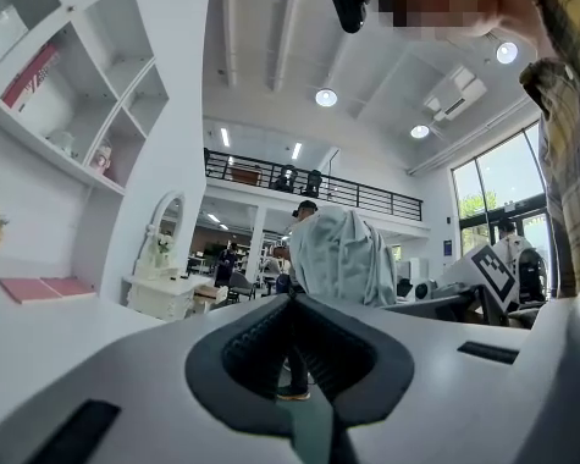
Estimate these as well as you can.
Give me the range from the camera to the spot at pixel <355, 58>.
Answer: 135.7 inches
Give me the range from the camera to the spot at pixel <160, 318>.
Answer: 43.6 inches
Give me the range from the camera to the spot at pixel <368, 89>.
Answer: 169.7 inches
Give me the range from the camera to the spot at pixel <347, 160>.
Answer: 226.7 inches
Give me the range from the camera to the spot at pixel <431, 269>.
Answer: 216.1 inches
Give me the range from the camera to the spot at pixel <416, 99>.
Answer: 162.0 inches
